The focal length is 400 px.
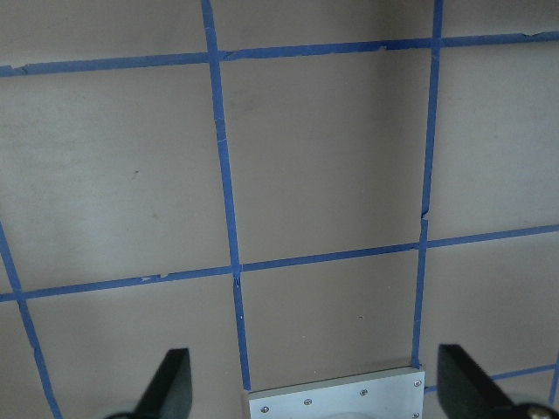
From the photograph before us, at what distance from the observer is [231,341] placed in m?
0.519

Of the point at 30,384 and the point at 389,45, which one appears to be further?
the point at 30,384

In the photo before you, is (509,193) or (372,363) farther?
(372,363)

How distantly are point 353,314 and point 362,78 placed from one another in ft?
0.980

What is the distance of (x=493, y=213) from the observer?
1.688ft

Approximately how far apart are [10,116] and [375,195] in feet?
1.288

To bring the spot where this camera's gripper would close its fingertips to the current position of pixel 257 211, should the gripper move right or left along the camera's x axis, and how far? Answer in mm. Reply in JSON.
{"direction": "left", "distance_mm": 42}

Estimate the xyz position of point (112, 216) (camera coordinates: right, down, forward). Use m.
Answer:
(-0.188, 0.011, 0.441)

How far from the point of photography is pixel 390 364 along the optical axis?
1.881 ft

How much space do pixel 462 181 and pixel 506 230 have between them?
0.335ft

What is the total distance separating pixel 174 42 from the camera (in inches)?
15.46

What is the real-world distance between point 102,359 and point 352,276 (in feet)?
1.075

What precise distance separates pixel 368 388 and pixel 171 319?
29.4cm

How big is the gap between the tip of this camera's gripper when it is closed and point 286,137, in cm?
31.3

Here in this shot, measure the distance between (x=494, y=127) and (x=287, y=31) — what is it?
0.267 m

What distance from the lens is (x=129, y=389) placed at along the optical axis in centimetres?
52.0

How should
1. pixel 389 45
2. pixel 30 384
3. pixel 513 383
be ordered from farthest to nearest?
pixel 513 383 > pixel 30 384 > pixel 389 45

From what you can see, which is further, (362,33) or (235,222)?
(235,222)

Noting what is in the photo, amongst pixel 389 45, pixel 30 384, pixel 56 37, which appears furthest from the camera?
pixel 30 384

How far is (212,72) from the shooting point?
40.7 cm

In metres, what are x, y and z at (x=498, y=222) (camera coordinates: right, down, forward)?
(0.276, 0.020, 0.520)

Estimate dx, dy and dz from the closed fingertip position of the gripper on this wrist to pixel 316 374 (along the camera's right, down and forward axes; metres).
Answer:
(0.033, 0.173, 0.399)

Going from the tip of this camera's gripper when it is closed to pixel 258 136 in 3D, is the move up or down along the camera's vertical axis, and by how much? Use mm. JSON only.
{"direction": "up", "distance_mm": 136}

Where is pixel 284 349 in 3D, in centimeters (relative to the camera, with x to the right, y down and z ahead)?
(-0.1, 19.0, 53.6)

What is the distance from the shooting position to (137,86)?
0.401 m

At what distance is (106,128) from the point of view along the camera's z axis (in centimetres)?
41.0

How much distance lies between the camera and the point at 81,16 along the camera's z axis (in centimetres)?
37.4
